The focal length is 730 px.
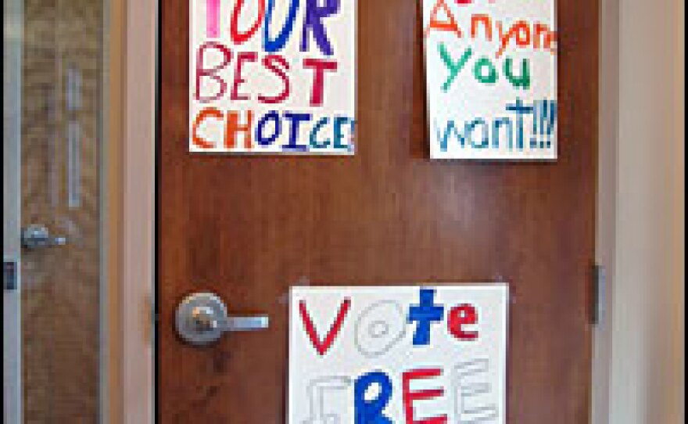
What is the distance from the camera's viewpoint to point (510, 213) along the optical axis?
131 centimetres

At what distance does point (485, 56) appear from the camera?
1.28 m

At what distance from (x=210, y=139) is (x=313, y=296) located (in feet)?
1.03

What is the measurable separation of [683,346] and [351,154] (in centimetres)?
66

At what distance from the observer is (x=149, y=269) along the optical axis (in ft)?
3.88

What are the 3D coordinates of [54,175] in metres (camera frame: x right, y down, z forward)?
(-0.50, -0.06, 1.27)

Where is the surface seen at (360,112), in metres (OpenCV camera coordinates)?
(0.03, -0.17, 1.24)

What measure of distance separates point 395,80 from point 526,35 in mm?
253

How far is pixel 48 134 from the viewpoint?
4.17 feet

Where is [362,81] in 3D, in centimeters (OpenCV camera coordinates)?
(3, -22, 124)

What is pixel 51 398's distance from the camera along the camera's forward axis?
1.28 m

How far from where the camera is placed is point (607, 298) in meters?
1.34

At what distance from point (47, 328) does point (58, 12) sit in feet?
1.80

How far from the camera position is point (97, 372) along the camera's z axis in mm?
1224

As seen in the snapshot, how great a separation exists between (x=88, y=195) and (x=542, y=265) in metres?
0.81

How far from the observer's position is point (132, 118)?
1.17m

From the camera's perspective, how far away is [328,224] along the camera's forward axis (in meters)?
1.24

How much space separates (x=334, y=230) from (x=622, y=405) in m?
0.63
